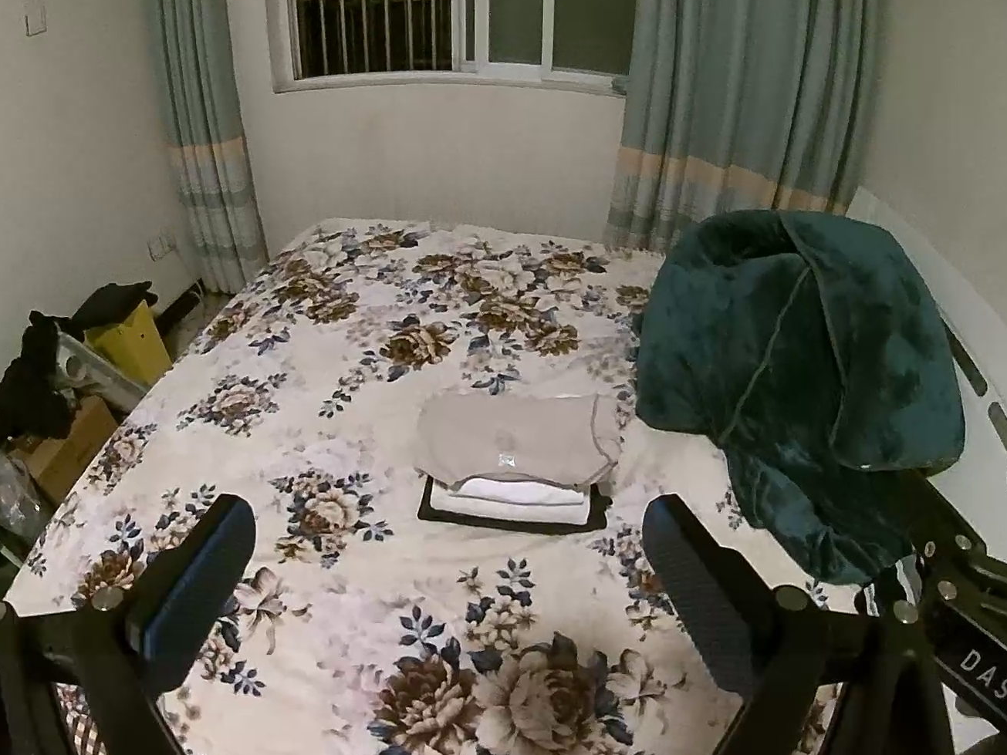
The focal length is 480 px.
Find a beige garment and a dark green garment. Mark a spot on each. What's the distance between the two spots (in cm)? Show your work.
Beige garment: pixel (560, 441), depth ~ 72.6 cm
Dark green garment: pixel (792, 333), depth ~ 53.7 cm
Gap in the image plane ~ 34.8 cm
Depth gap = 72.6 - 53.7 = 18.9 cm
Distance = sqrt(gap in the image plane**2 + depth gap**2) = sqrt(34.8**2 + 18.9**2) = 39.6 cm
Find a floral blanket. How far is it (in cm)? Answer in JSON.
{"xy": [397, 675], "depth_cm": 52.1}
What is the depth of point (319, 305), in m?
1.20
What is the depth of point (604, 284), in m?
1.27
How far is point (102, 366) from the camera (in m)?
1.23
